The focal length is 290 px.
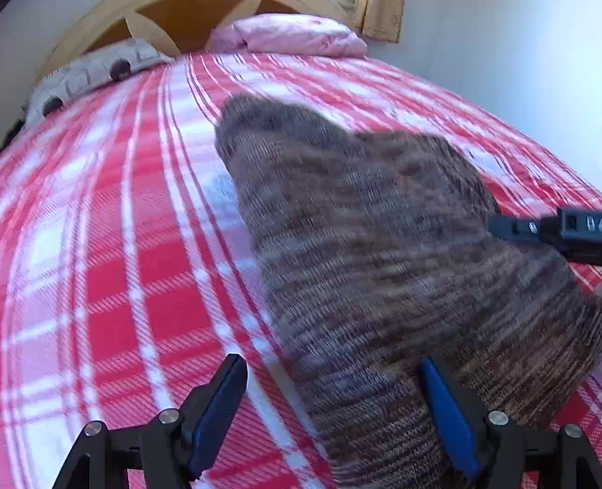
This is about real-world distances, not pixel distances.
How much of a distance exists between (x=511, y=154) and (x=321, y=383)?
0.524 metres

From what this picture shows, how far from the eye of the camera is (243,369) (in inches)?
4.13

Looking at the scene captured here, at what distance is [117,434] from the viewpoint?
0.061m

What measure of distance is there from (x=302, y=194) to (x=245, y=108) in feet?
0.300

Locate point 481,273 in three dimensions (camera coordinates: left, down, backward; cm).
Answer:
(-9.9, 1.4, -13.7)

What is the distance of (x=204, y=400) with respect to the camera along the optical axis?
0.078 metres

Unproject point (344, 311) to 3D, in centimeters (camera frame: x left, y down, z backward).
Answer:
(-1.6, 2.5, -10.4)

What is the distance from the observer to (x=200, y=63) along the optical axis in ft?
2.477

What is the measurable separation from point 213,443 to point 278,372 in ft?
0.177

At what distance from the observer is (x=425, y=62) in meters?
1.506

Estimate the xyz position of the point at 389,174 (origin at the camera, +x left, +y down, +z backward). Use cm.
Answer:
(-5.2, -4.3, -16.5)

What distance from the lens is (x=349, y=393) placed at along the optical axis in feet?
0.296

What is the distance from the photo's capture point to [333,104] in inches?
16.78

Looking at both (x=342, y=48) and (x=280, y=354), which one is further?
(x=342, y=48)

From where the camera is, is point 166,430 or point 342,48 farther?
point 342,48

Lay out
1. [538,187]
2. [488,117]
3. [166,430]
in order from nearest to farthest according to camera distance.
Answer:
[166,430] → [538,187] → [488,117]

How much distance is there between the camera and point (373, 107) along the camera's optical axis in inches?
17.37

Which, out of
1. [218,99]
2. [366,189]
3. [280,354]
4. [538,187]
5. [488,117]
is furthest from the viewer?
[488,117]

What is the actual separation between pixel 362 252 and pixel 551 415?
14.3cm

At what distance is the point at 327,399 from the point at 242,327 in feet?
0.199

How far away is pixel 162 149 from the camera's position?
0.282 meters

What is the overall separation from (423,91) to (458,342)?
0.773 meters

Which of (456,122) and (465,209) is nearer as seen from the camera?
(465,209)
